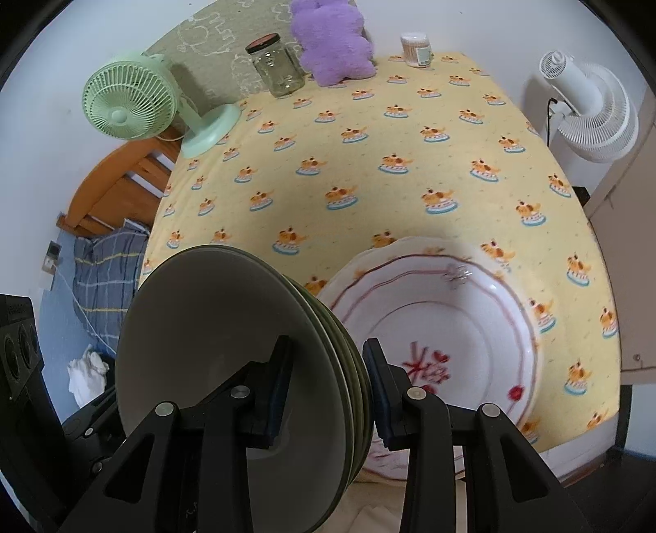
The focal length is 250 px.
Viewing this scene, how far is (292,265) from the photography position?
282 mm

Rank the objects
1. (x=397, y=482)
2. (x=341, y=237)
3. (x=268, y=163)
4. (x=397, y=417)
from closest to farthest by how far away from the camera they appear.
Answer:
(x=397, y=417)
(x=397, y=482)
(x=341, y=237)
(x=268, y=163)

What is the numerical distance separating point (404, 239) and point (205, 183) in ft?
1.205

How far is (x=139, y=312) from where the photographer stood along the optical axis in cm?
10.3

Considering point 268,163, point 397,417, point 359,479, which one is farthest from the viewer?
point 268,163

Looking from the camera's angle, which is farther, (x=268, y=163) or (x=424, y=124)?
(x=268, y=163)

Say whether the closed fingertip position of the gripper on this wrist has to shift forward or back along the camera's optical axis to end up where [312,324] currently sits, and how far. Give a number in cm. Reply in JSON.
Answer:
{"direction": "back", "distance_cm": 4.8}

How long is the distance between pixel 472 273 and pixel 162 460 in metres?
0.208

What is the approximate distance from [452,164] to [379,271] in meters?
0.185

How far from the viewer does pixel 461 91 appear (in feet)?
0.944

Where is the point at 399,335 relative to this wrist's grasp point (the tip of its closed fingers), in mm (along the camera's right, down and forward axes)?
(59, 8, 71)

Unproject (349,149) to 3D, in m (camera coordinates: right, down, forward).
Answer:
(0.033, -0.181, 0.312)

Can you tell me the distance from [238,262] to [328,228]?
20.2cm

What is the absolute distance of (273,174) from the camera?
1.121ft

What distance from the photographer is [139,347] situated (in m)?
0.106

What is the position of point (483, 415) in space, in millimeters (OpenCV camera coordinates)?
(51, 43, 62)

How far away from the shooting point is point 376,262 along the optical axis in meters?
0.207

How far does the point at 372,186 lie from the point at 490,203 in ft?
0.462

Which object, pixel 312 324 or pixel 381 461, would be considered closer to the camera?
pixel 312 324

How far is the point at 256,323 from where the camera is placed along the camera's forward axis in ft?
0.404

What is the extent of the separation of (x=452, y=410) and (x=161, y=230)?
0.503 metres

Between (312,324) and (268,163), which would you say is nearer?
(312,324)

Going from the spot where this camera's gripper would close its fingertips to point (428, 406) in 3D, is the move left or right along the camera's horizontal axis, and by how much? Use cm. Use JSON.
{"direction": "right", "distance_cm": 3.1}

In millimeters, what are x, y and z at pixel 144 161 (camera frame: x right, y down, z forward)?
(-572, -378, 577)

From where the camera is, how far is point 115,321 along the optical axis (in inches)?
28.18

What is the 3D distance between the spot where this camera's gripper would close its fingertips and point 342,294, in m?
0.077

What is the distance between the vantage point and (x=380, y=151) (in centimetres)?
29.4
